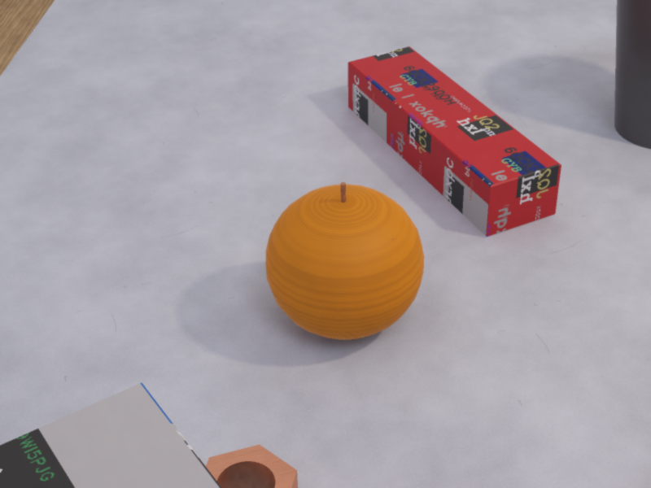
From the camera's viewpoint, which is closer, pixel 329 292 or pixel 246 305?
pixel 329 292

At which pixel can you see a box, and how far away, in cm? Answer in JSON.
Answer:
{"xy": [454, 141], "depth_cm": 63.2}

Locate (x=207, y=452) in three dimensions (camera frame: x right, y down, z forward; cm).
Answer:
(-5.3, 9.5, 48.8)

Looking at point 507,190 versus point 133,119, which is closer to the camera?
point 507,190

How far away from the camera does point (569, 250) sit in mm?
603

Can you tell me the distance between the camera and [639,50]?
25.52 inches

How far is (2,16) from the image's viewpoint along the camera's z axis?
9.135 ft

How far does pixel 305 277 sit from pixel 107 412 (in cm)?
21.9

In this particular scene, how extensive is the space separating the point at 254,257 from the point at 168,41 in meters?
0.287

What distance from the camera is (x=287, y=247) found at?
51.2 cm

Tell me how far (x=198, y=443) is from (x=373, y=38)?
42.4 cm

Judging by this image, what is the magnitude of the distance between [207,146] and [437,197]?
0.519 ft

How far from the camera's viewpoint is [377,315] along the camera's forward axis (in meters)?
0.513

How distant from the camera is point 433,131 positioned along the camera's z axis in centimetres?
64.1

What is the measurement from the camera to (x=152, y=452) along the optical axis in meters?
0.283

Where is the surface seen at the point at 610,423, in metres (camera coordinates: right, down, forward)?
(0.132, 0.083, 0.497)

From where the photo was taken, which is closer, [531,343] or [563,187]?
[531,343]

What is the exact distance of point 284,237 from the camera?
516mm
